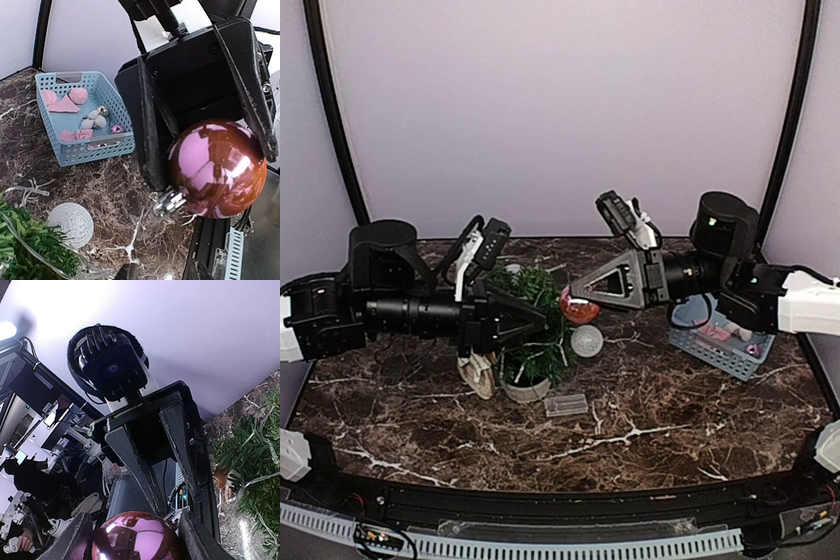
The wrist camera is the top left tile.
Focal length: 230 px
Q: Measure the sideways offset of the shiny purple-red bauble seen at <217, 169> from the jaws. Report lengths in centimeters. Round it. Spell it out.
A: two centimetres to the right
